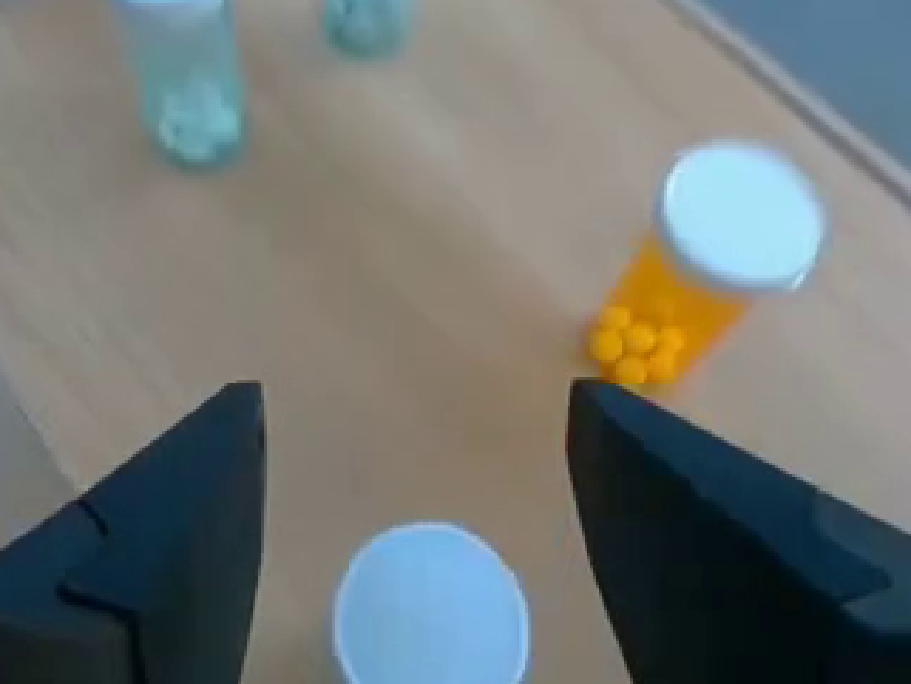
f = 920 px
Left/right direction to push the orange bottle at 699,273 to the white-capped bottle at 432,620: left.
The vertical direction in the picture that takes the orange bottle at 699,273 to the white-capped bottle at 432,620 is down.
